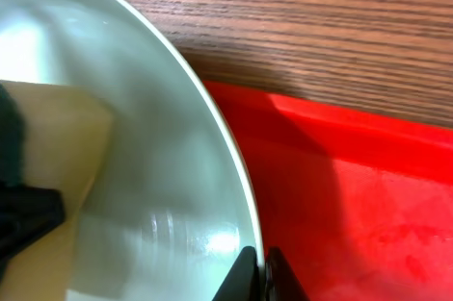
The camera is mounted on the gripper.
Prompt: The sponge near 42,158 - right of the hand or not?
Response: No

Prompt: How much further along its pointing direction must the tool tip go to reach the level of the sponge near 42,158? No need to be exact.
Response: 2 cm in the pointing direction.

